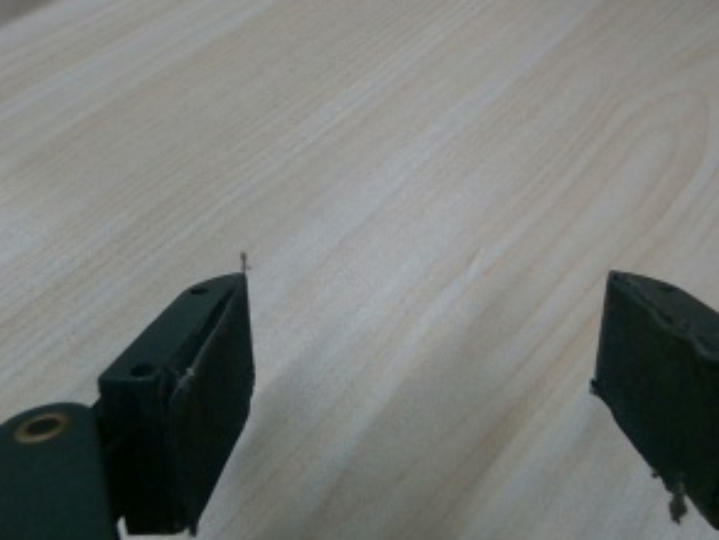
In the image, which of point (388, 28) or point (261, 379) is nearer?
point (261, 379)

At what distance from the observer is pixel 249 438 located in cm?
11.6

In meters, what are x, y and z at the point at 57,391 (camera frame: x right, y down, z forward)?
(-0.066, 0.027, 0.120)

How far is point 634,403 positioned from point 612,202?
8.2cm

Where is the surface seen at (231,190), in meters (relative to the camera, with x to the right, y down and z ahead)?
(-0.034, -0.022, 0.146)

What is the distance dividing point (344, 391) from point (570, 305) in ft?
0.202

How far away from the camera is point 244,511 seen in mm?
110

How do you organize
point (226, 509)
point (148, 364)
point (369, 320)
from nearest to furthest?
point (148, 364), point (226, 509), point (369, 320)

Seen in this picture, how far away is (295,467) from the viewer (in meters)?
0.114

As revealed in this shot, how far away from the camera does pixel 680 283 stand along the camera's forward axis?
0.138 m

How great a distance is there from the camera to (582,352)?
0.420 feet

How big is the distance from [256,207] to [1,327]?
0.065 meters

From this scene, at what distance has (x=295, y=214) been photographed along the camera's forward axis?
14.3 cm

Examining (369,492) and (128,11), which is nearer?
(369,492)

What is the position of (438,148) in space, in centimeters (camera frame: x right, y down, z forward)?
(2.3, -3.6, 15.6)

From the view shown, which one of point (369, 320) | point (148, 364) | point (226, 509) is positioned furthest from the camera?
point (369, 320)

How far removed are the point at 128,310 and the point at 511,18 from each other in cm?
15.7

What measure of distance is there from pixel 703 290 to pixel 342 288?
0.096 metres

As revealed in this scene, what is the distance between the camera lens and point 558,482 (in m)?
0.114

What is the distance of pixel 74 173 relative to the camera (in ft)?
0.482

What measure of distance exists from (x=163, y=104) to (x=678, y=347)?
5.79 inches

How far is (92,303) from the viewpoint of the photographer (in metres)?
0.130

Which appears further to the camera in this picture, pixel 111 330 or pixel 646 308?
pixel 111 330
